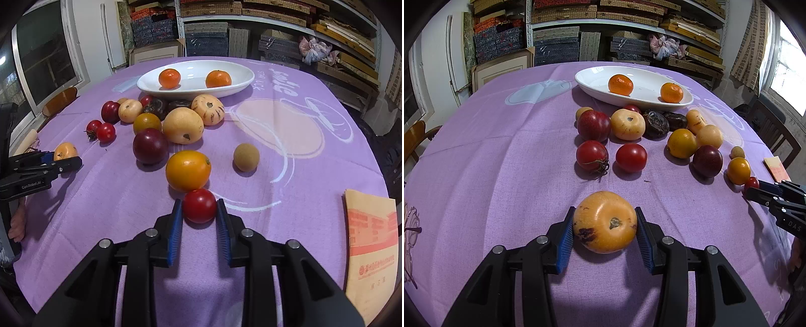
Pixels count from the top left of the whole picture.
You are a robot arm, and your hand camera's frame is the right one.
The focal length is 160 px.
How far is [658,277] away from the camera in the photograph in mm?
97

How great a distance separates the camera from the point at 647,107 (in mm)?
216

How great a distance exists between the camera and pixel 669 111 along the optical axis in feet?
0.761

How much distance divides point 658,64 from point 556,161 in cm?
148.7

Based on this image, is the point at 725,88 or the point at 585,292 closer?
the point at 585,292

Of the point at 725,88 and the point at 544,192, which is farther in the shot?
the point at 725,88

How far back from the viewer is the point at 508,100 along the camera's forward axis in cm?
28.5

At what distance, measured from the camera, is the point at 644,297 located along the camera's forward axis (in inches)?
3.39

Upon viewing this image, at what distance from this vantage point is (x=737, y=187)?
0.162 metres

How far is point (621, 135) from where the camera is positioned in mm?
185

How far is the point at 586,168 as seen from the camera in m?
0.149

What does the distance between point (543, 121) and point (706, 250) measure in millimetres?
251

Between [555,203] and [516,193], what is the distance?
0.046 m

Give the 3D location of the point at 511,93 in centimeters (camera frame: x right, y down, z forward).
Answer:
(-25.2, -20.9, 31.6)

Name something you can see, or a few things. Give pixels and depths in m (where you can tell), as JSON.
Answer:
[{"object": "squat yellow-orange fruit", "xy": [604, 222], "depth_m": 0.093}, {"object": "glossy white oval dish", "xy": [594, 88]}, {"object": "lilac woven tablecloth", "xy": [504, 164], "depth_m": 0.159}]

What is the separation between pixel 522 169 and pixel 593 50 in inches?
54.57

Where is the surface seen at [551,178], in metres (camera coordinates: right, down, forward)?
(-0.056, 0.007, 0.151)

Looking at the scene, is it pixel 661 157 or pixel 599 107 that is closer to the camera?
pixel 661 157
